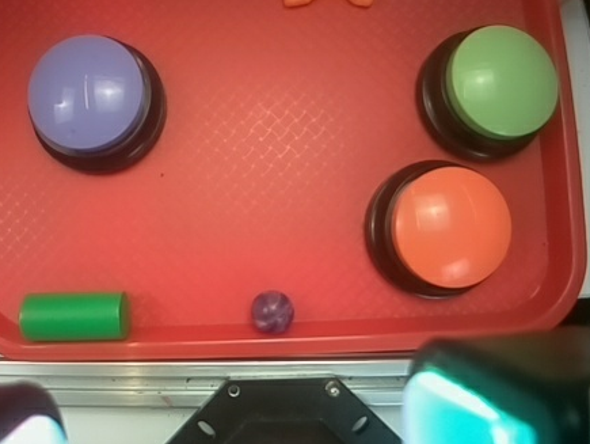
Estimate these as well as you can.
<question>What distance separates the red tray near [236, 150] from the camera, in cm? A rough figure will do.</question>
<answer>29 cm</answer>
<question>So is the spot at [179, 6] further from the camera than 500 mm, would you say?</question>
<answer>no</answer>
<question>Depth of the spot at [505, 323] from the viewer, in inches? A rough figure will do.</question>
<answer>12 in</answer>
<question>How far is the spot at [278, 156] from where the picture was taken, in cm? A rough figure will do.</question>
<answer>30 cm</answer>
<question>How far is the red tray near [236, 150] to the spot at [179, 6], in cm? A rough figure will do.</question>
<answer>11 cm</answer>
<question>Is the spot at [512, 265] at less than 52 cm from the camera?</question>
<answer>yes</answer>
